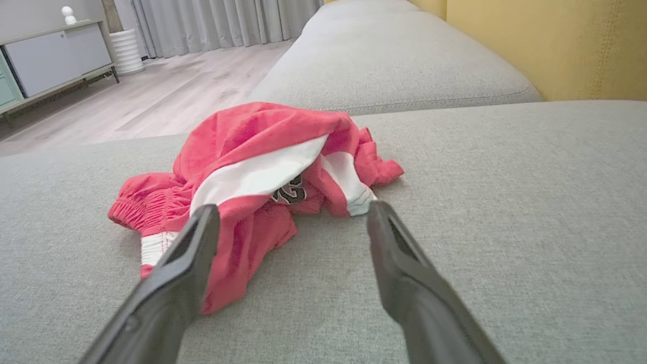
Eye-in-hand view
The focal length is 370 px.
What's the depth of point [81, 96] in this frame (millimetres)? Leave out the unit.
2625
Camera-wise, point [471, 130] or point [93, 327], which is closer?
point [93, 327]
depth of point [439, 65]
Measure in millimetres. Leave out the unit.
720
